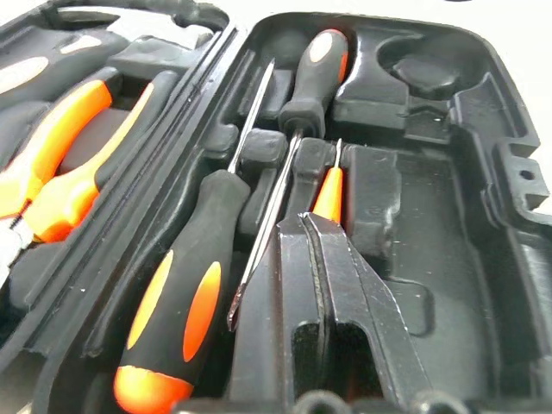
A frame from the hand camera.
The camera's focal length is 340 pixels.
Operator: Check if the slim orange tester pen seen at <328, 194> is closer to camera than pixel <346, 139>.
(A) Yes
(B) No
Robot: (A)
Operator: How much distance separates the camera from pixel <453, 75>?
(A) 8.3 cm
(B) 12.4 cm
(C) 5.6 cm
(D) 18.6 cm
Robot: (D)
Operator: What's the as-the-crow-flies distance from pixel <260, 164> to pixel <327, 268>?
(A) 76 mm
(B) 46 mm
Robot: (A)
